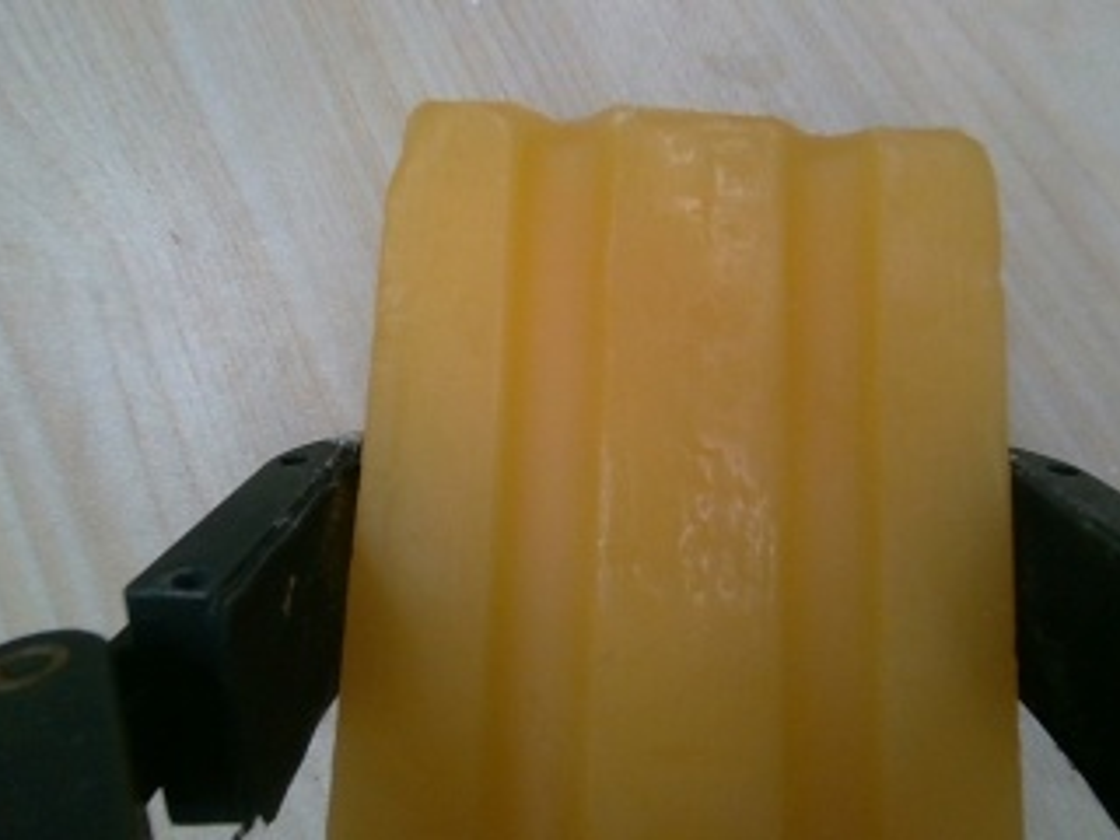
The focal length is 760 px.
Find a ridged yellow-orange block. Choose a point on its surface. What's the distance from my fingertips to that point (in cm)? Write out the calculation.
Where the fingertips would meet: at (646, 463), depth ≈ 11.2 cm
Ridged yellow-orange block: at (677, 628), depth ≈ 6.9 cm
Forward = object depth − fingertip depth = 6.9 − 11.2 = -4.3 cm
Right of the fingertips ≈ -0.1 cm
Down from the fingertips ≈ 1.2 cm
Straight-line distance = √(forward² + right² + down²) = √((-4.3)² + (-0.1)² + 1.2²) = 4.5 cm
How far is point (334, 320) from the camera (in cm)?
11.5
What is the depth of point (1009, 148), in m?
0.119
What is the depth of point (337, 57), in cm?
12.0
